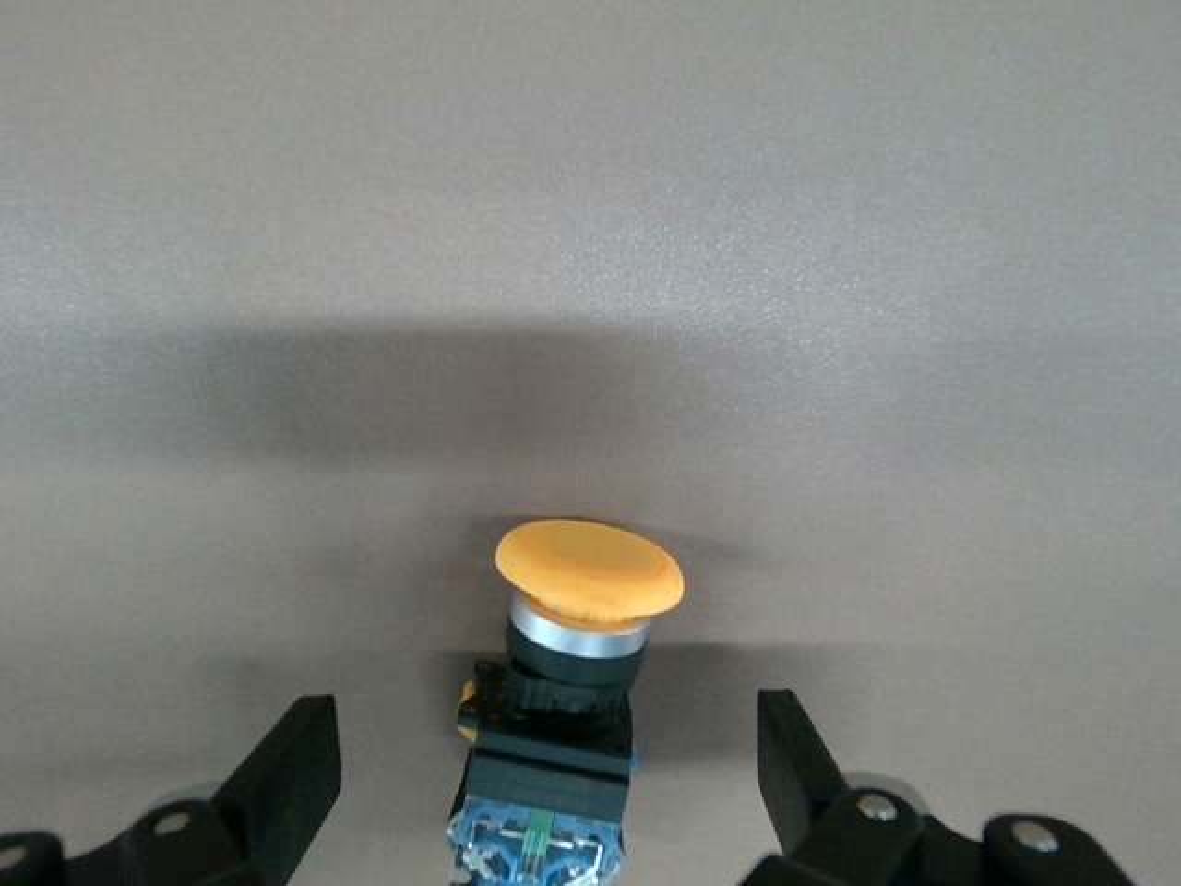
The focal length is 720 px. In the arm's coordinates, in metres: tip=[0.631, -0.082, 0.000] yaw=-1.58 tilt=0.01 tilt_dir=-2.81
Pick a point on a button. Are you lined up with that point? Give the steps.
Button: pixel (571, 694)
Going straight down, the gripper lands at: (547, 705)
Offset right in the image ≈ 0.006 m
Offset up in the image ≈ 0.010 m
Image right, in the arm's axes = (cos(yaw), sin(yaw)) = (cos(-1.58), sin(-1.58)) = (-0.009, -1.000)
Image up, in the arm's axes = (-sin(yaw), cos(yaw)) = (1.000, -0.009)
Move = offset right × image right + offset up × image up = 0.006 × (-0.009, -1.000) + 0.010 × (1.000, -0.009) = (0.010, -0.006) m
Goal = tip + move = (0.631, -0.082) + (0.010, -0.006) = (0.641, -0.088) m
Distance to move = √(0.010² + (-0.006)²) = 0.012 m
Lined up (within 0.02 m)? 0.012 < 0.02, so yes
